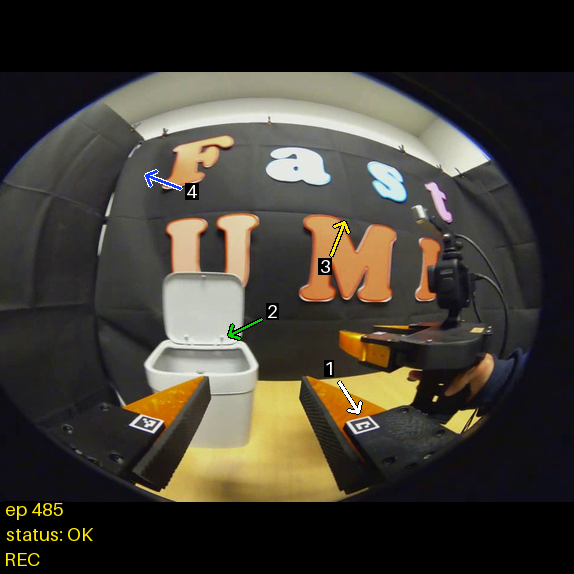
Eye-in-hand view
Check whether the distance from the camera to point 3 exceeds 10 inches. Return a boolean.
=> true
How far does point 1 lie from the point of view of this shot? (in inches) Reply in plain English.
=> From the lens, point 1 is about 3.3 inches away.
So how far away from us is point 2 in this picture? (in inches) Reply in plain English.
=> Point 2 lies at roughly 19.2 inches from the camera.
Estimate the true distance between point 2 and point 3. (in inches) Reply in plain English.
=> Taking depth into account, point 2 and point 3 are 22.9 inches apart.
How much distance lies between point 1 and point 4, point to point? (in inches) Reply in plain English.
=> Taking depth into account, point 1 and point 4 are 41.5 inches apart.
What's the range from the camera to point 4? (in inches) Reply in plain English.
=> The camera is separated from point 4 by 21.7 inches.
